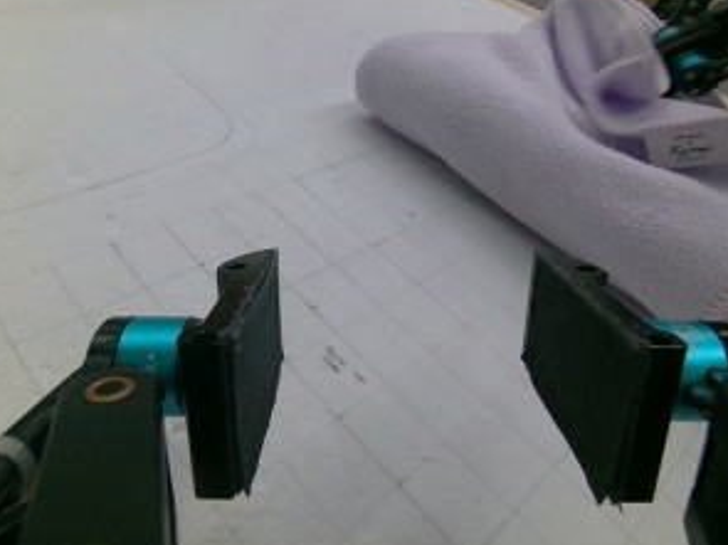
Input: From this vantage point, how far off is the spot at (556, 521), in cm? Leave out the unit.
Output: 14.1
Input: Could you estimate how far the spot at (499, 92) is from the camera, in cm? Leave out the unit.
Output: 22.0
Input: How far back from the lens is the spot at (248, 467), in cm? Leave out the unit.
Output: 7.6
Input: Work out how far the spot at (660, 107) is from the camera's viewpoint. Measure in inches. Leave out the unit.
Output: 9.0
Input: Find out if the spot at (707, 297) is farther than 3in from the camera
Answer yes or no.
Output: Yes
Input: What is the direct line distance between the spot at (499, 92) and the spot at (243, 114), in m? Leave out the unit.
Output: 0.118
